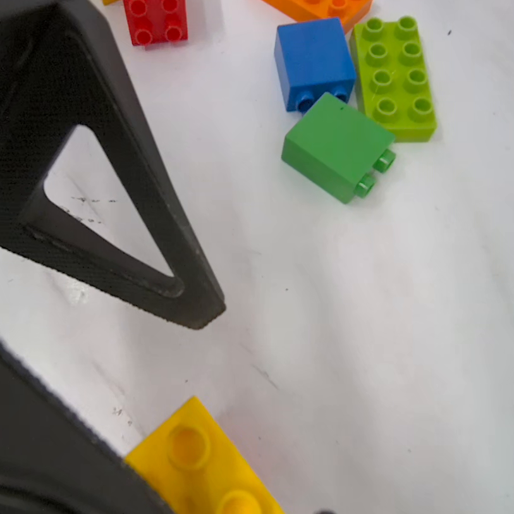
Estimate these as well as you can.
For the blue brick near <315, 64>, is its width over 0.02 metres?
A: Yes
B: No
A
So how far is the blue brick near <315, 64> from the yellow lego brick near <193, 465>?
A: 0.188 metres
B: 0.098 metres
A
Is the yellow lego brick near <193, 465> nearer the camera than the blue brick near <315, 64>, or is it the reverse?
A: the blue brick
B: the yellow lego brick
B
